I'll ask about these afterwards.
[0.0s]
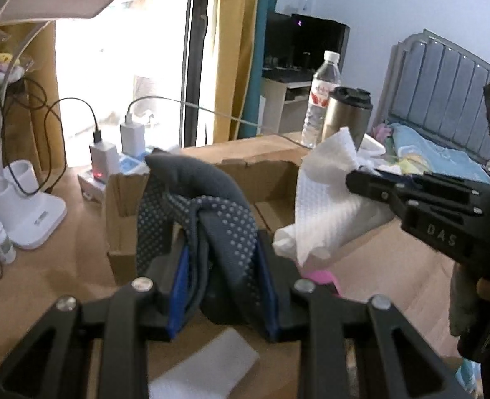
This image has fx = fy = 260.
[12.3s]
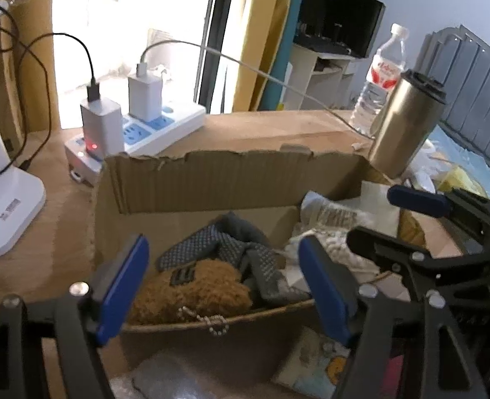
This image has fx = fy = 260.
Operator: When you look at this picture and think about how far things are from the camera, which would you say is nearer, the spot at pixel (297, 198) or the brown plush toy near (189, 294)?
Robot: The brown plush toy near (189, 294).
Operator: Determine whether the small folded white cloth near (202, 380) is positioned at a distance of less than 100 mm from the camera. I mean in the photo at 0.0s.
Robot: no
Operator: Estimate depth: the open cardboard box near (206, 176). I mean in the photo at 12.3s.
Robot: 211 mm, roughly.
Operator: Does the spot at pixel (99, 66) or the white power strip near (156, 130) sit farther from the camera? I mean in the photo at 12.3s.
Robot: The spot at pixel (99, 66) is farther.
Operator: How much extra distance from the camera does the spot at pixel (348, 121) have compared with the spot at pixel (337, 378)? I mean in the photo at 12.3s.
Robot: I'd say 320 mm.
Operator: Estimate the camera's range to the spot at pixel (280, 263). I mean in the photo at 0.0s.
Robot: The depth is 96 mm.
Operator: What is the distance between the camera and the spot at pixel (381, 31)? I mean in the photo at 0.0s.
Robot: The spot at pixel (381, 31) sits about 1509 mm away.
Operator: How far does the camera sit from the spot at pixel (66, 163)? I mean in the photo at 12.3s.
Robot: The depth is 240 mm.
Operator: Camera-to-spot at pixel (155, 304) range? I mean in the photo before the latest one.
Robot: Roughly 73 mm.
